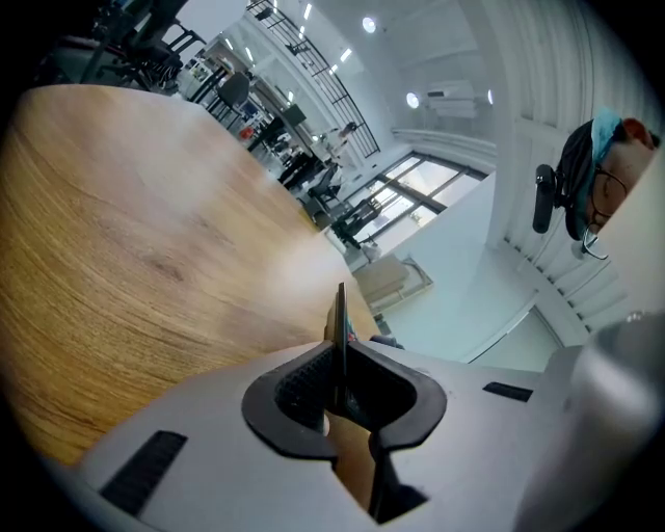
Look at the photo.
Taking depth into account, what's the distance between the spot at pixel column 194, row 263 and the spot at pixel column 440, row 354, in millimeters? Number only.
2614
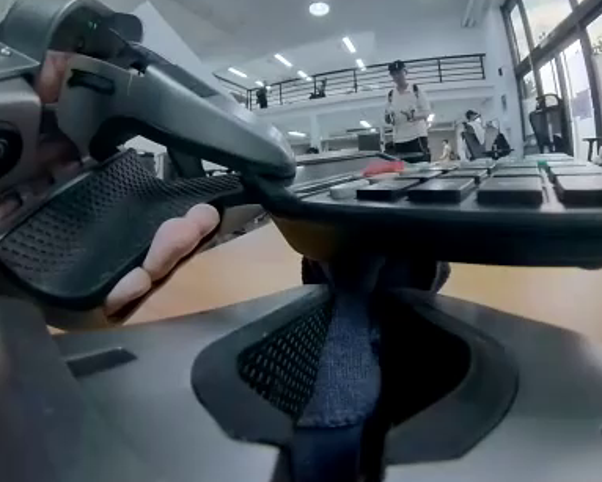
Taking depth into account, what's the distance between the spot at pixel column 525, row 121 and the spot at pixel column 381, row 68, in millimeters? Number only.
3945
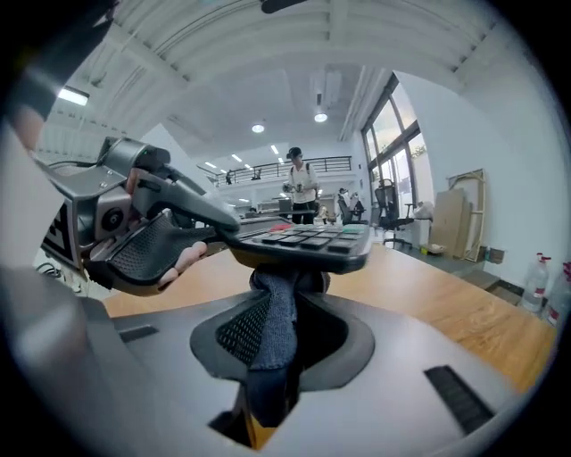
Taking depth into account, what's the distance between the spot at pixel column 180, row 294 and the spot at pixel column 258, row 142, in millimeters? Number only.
7246
